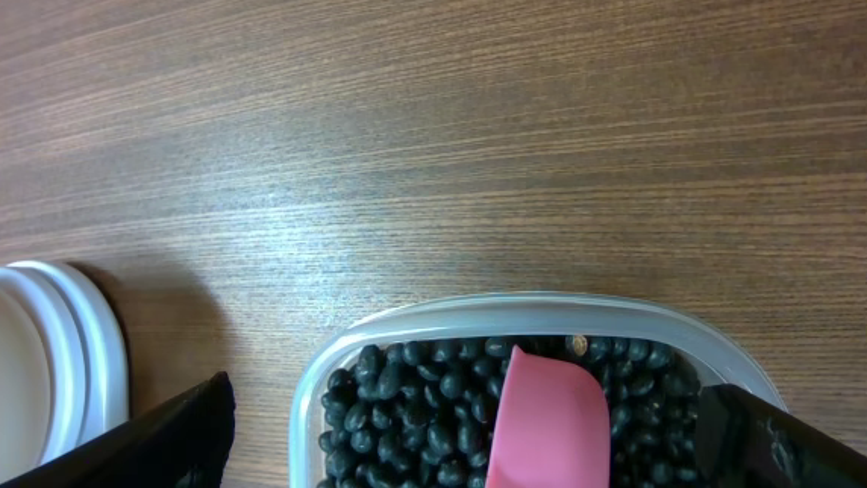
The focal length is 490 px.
To line the gripper up with the bowl at <535, 312>, it needs to move 0.019 metres to the right.
To line up with the pink scoop at <549, 447>, the gripper must shift right.
Looking down the gripper's axis, the fingertips are behind the bowl at <535, 312> by 0.057 metres.
For the arm to point straight at the pink scoop at <549, 447>, its up/down shift in the gripper's own frame is 0.046 metres down.
To be level with the pink scoop at <549, 447>, the gripper must still advance 0.031 metres.
